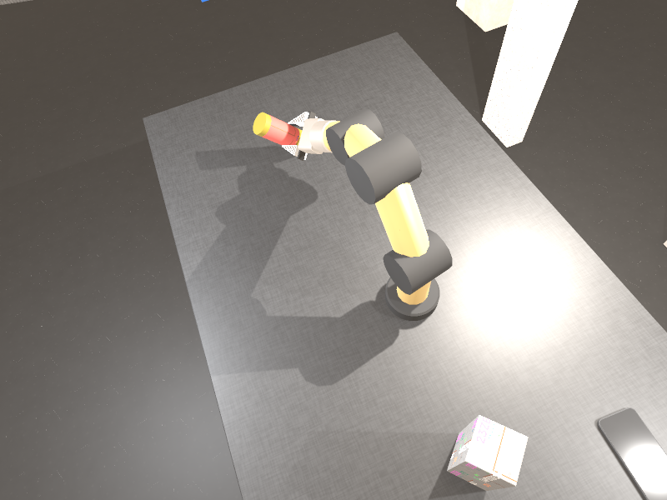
### Report the point-to-point distance between the box near (488,454) and the bottle near (276,130).
83.8cm

### Estimate how far from the lens the box near (488,454) is.
Looks like 61.6cm.

### How far into the scene is the bottle near (276,130), counting from the camera?
Looks like 107.7cm.

